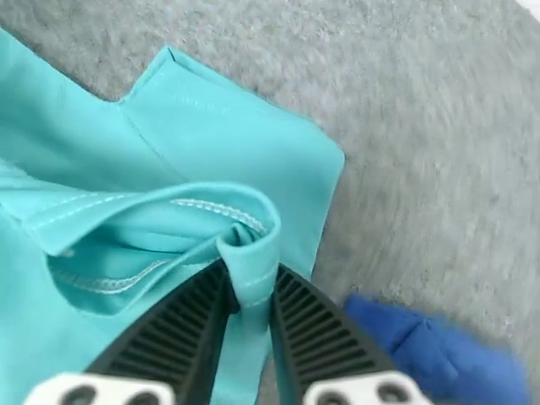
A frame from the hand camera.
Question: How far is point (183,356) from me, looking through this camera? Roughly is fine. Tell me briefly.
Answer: About 9 centimeters.

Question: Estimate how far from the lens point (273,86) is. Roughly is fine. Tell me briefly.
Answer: About 23 centimeters.

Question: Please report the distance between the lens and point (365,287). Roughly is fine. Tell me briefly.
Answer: 25 centimeters, roughly.

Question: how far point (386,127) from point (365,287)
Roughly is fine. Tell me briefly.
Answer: Close to 11 centimeters.

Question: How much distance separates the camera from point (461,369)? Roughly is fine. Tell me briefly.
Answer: 23 centimeters from the camera.

